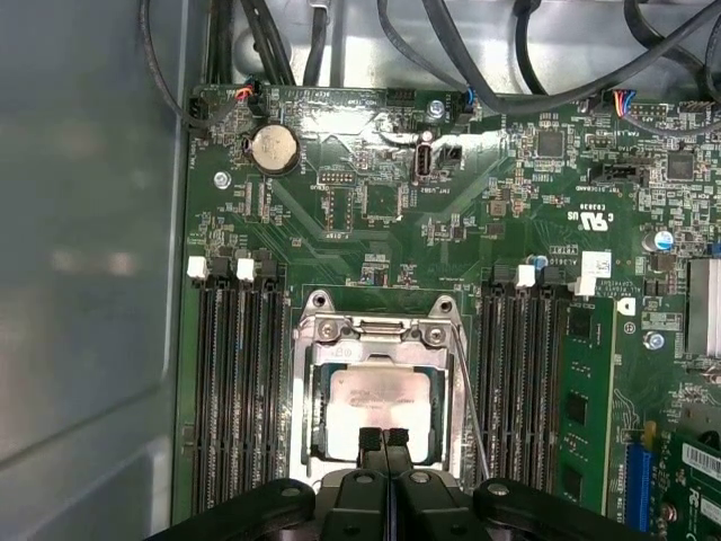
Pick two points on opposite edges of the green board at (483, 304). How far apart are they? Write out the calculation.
True size ≈ 22.3 cm
Edge pixels: (183, 304), (685, 304)
Size in the image = 685 − 183 = 502 px
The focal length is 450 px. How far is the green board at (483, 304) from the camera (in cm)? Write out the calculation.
Distance = focal length × true size ÷ size in the image = 450 × 22.3 ÷ 502 = 20.0 cm
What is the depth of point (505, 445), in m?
0.20
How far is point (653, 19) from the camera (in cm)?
21.2
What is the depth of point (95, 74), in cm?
13.7
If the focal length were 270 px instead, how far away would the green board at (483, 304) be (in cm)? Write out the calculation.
Distance = focal length × true size ÷ size in the image = 270 × 22.3 ÷ 502 = 12.0 cm
